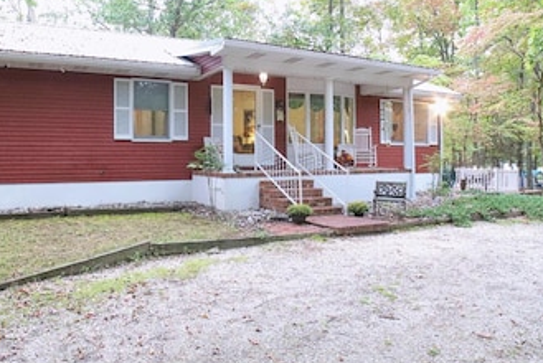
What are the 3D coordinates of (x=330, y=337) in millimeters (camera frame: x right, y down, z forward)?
(444, 1251, 3578)

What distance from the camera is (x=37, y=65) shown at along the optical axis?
902cm

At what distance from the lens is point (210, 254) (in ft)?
21.0

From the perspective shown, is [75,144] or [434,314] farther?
[75,144]

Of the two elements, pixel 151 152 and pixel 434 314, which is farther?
pixel 151 152

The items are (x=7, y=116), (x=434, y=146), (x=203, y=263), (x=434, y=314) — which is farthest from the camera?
(x=434, y=146)

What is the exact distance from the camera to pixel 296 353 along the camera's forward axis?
3.25 metres

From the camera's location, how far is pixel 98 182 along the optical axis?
395 inches

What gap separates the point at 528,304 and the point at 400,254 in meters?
2.16

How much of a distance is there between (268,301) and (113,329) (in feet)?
5.16

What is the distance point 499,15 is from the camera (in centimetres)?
1555

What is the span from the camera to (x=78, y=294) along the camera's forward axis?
14.2 ft

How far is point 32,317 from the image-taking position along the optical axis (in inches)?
145

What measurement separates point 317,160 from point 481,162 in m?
19.7

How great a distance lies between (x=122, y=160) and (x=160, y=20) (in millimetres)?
13922

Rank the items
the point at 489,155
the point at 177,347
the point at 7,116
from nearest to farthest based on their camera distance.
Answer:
1. the point at 177,347
2. the point at 7,116
3. the point at 489,155

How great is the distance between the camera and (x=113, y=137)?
402 inches

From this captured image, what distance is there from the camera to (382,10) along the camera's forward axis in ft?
82.0

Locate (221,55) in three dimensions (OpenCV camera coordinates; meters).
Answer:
(-1.19, -2.87, 9.54)

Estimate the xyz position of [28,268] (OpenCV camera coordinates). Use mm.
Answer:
(-3037, 1073, 5015)

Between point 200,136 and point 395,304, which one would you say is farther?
point 200,136

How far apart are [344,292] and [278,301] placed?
795 mm

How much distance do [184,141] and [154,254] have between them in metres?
5.46
